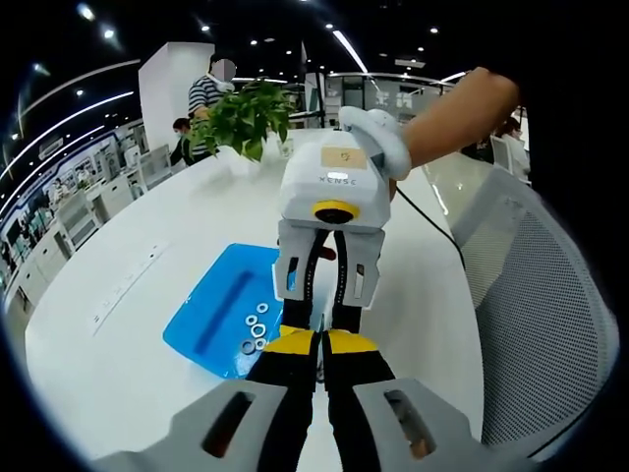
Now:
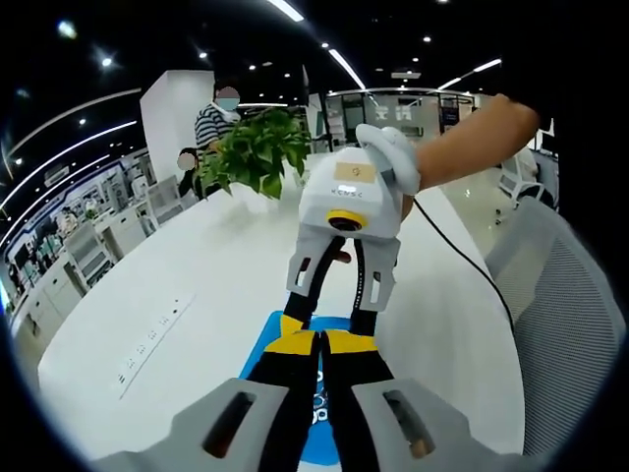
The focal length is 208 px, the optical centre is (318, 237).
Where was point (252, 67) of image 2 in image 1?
[253, 42]
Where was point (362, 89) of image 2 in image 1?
[363, 73]
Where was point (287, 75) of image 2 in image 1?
[289, 52]
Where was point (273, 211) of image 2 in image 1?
[254, 173]
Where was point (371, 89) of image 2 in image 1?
[374, 74]
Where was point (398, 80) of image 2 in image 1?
[401, 67]
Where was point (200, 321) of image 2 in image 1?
[172, 263]
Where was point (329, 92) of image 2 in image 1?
[330, 73]
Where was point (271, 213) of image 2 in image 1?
[252, 175]
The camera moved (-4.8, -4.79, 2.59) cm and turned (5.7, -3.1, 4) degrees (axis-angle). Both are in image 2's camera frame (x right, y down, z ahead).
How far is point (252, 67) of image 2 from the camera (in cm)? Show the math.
Same point in image 1: (253, 42)
Lens distortion: too large to triangulate
Estimated depth ~ 296.0 cm
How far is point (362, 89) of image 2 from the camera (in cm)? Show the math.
Same point in image 1: (363, 73)
Lens distortion: too large to triangulate
Estimated depth ~ 491.9 cm
